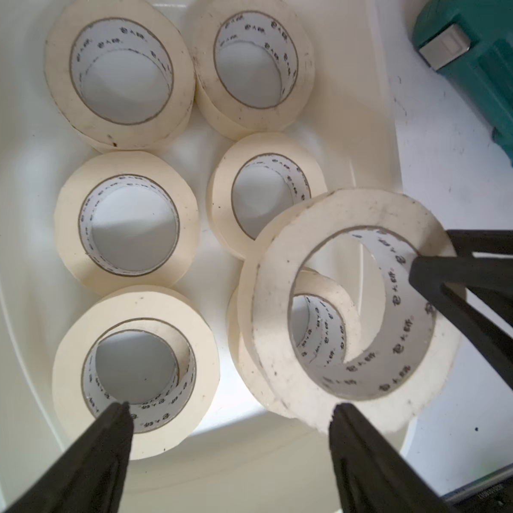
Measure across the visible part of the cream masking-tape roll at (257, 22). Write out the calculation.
Real span ≈ 11.1 cm
Edge pixels: (196, 72), (313, 63)
Span in pixels = √((313 - 196)² + (72 - 63)²) = 117 px
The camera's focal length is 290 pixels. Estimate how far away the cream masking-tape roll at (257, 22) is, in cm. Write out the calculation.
Depth = focal length × real span / span in pixels = 290 × 11.1 / 117 = 27.5 cm
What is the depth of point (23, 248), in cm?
24.8
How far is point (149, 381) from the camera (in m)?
0.280
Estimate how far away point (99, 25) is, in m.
0.232
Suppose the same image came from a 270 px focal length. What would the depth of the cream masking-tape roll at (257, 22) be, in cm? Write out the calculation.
Depth = focal length × real span / span in pixels = 270 × 11.1 / 117 = 25.6 cm
